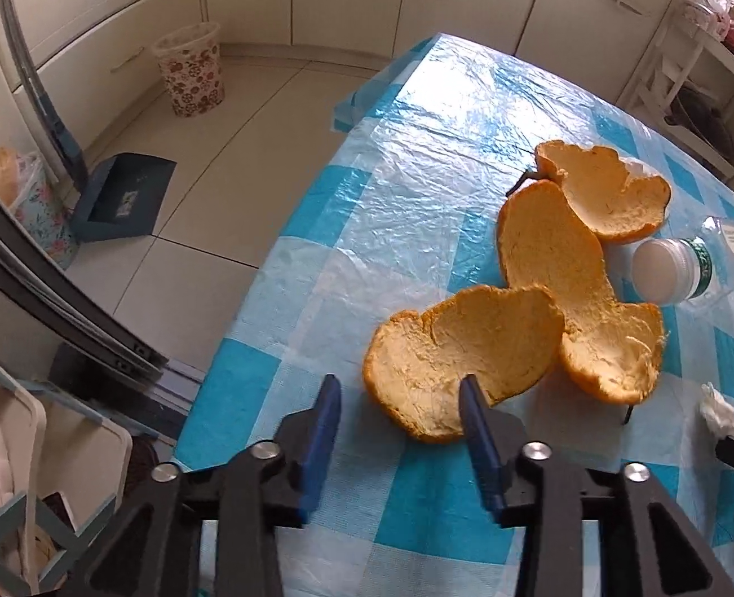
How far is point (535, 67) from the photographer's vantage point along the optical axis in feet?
0.975

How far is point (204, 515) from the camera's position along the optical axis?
6.6 cm

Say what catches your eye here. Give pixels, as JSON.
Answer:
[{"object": "clear bottle", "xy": [698, 262]}, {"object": "orange peels", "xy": [551, 279]}, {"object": "white tissue", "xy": [728, 415]}]

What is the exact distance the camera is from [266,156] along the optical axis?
30.89 inches

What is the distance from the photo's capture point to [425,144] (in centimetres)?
20.3

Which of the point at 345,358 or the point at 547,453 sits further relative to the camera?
the point at 345,358

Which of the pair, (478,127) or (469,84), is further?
(469,84)

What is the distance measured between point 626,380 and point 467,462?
3.14 inches

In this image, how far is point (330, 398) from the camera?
0.343 feet

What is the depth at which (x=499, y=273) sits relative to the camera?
0.538ft

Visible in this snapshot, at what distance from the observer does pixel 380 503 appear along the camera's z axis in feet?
0.366

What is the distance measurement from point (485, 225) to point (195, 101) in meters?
1.021

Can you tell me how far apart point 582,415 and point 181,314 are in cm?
64.1

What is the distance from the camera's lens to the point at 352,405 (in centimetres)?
12.9

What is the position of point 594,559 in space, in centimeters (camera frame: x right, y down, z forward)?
(10.0, 12.1, 9.8)

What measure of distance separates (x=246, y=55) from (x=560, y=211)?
136.3 centimetres

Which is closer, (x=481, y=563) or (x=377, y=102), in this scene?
(x=481, y=563)

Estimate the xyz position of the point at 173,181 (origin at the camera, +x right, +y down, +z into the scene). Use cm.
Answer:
(-48.7, -28.5, 73.4)
